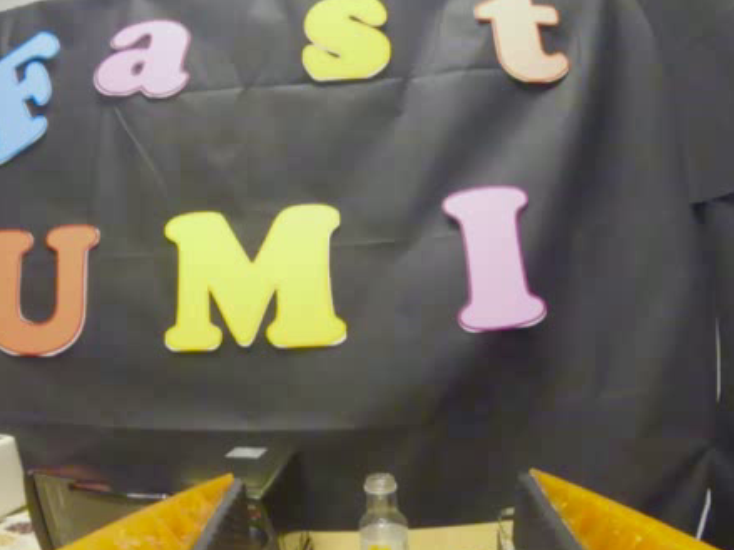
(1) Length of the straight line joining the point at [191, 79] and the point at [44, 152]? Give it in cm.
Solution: Around 38.3 cm.
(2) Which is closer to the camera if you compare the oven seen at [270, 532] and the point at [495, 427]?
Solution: The oven seen at [270, 532] sits closer.
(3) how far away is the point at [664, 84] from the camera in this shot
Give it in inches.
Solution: That's 39.3 in.
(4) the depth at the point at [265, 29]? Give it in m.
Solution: 1.099 m.
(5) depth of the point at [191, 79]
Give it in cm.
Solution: It's about 107.5 cm away.
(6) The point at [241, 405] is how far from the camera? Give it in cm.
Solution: Roughly 93.9 cm from the viewpoint.
